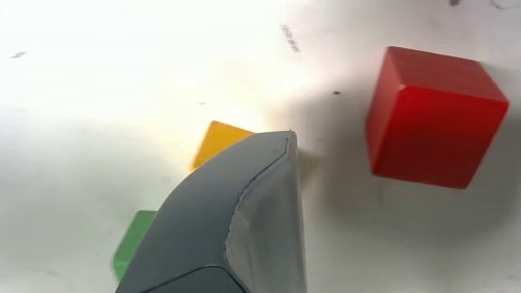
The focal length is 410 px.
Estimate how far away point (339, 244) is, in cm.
24.4
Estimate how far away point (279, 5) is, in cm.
16.5
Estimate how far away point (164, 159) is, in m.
0.21
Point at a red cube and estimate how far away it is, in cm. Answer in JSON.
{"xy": [433, 116], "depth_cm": 14.5}
